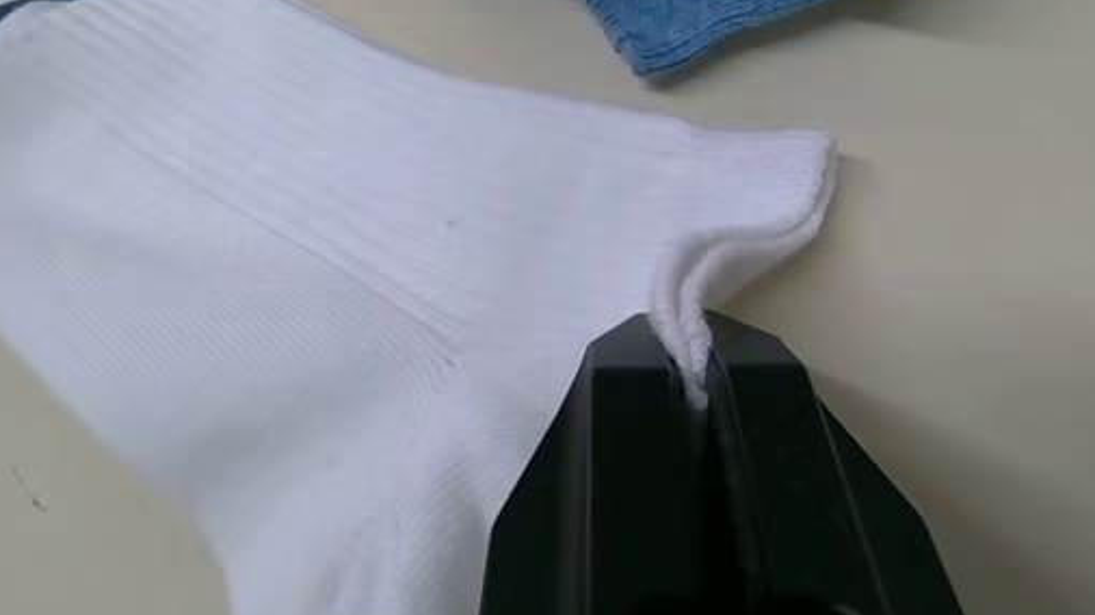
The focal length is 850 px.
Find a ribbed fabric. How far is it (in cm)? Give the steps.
Location: (312, 267)
Edge pixels: (225, 574), (378, 50)
Size in the image = sqrt((378 - 225)**2 + (574 - 50)**2) = 546 px
Actual size ~ 8.9 cm
Distance = focal length * actual size / size in the image = 850 * 8.9 / 546 = 13.9 cm
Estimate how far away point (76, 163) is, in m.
0.160
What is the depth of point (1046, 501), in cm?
9.6
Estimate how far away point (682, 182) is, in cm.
12.1
